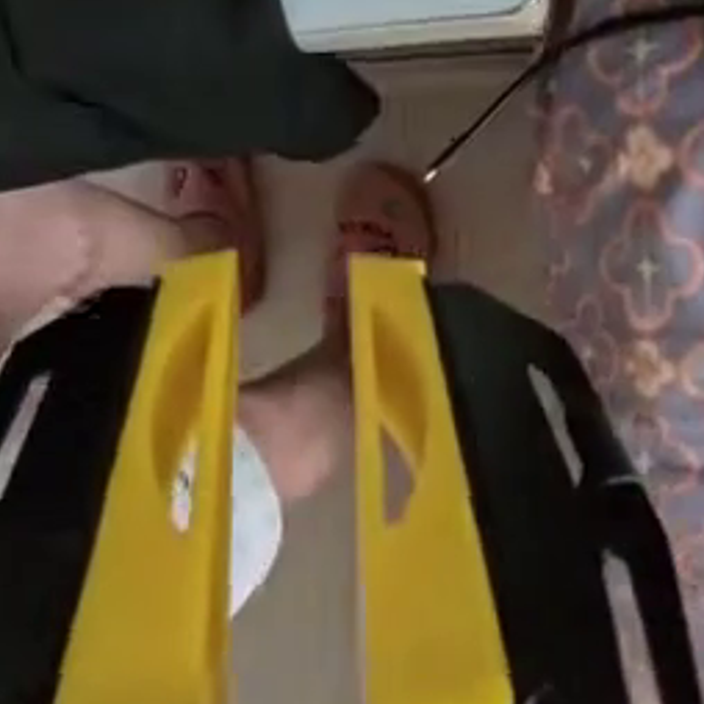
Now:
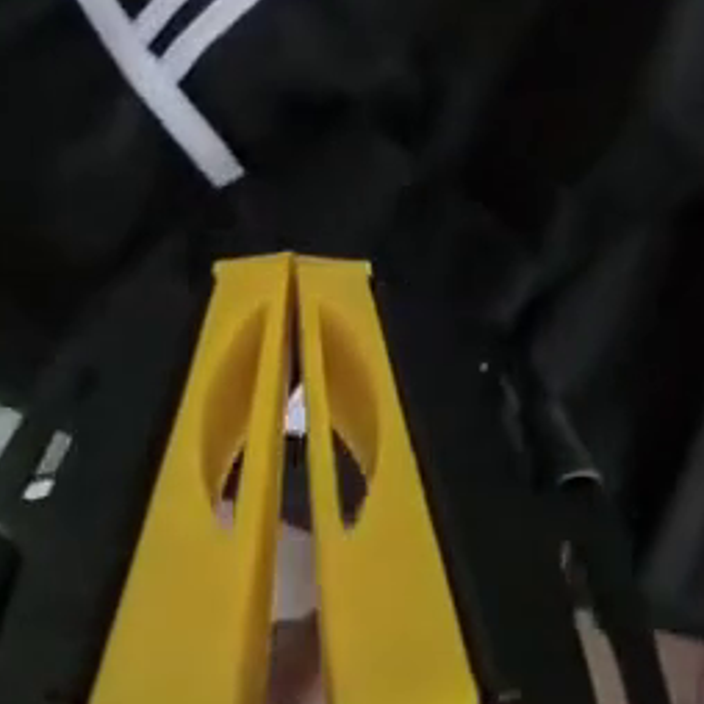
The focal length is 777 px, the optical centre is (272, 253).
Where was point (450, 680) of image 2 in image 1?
on the gripper
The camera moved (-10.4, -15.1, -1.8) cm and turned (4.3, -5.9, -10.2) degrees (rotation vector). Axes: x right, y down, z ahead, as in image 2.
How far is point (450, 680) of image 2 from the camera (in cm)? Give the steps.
Same point in image 1: it moves with the camera, so can't triangulate
Depth by eye ≈ 6.1 cm
